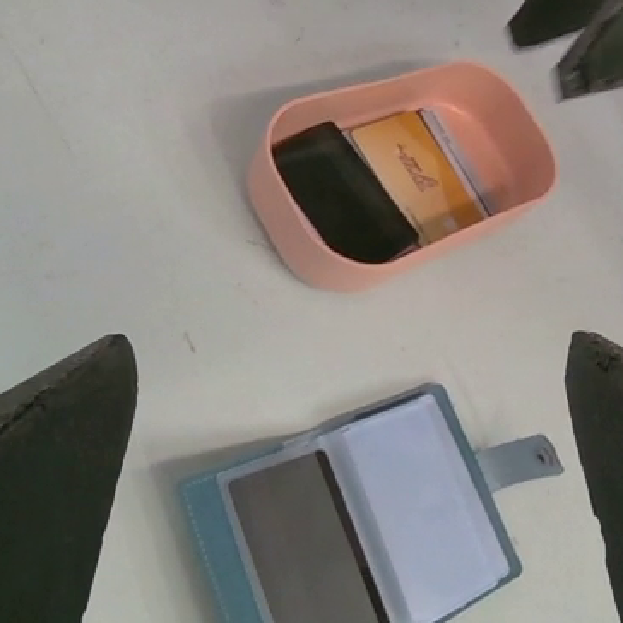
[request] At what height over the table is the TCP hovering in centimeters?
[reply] 20 cm
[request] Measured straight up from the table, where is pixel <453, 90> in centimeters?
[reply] 2 cm
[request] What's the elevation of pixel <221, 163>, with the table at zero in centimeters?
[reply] 0 cm
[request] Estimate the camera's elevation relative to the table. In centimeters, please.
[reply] 33 cm
